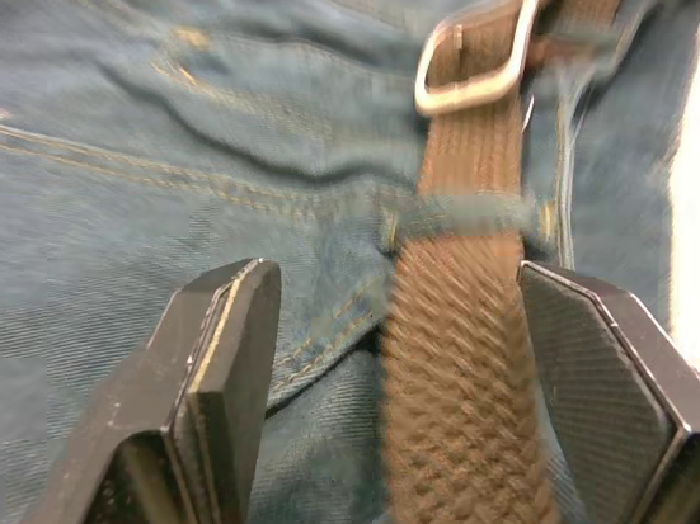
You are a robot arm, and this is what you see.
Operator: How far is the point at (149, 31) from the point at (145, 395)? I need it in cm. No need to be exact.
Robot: 23 cm.
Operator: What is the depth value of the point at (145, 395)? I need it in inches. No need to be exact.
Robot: 2 in.
